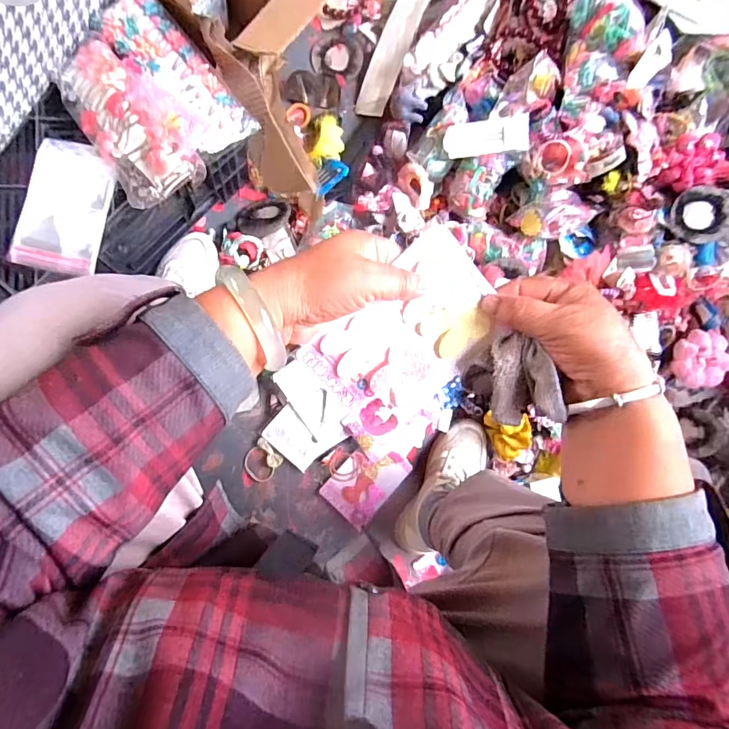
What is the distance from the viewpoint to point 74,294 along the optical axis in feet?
1.03

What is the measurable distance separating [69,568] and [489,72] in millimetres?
909

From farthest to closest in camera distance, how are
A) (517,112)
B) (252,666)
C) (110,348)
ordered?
(517,112)
(110,348)
(252,666)

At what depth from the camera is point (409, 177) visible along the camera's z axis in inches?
31.77

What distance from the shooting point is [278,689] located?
21.3cm

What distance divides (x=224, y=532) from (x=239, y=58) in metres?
0.62

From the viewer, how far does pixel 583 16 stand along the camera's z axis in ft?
2.39

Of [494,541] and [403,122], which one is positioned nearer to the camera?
[494,541]

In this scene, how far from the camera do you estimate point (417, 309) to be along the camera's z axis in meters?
0.33

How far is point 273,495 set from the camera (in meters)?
0.76

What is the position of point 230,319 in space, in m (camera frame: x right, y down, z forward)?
(-0.080, -0.026, 0.263)

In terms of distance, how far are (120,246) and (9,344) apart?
39.2 centimetres

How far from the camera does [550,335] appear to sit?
0.31 meters

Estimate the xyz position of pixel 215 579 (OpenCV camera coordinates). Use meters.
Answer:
(-0.086, 0.123, 0.255)

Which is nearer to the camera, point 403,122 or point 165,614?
point 165,614

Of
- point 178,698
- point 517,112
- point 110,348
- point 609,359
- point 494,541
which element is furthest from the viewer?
point 517,112

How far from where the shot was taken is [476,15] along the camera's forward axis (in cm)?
79.0

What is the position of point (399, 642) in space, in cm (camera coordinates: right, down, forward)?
(1.8, 14.5, 23.7)

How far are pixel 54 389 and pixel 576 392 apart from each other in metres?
0.33

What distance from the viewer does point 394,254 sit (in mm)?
318

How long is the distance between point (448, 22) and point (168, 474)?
0.86 m

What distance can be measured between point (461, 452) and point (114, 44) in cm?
76.4

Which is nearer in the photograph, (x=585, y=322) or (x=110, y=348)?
(x=110, y=348)
